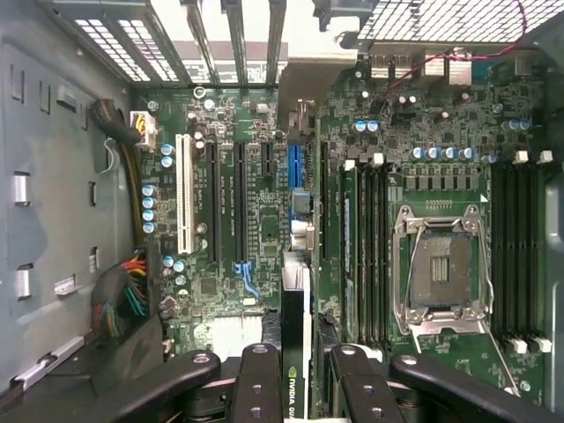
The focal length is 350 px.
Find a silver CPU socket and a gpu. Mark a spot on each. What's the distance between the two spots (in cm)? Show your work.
Silver CPU socket: pixel (440, 273), depth ≈ 27.4 cm
Gpu: pixel (293, 352), depth ≈ 12.9 cm
Offset across the image ≈ 12.2 cm
Depth offset = 27.4 − 12.9 = 14.5 cm
Straight-line distance = √(offset across the image² + depth offset²) = √(12.2² + 14.5²) = 18.9 cm
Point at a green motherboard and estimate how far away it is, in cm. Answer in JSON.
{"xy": [265, 229], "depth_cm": 26.6}
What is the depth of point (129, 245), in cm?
24.9
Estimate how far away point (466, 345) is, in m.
0.279
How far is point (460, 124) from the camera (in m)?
0.274
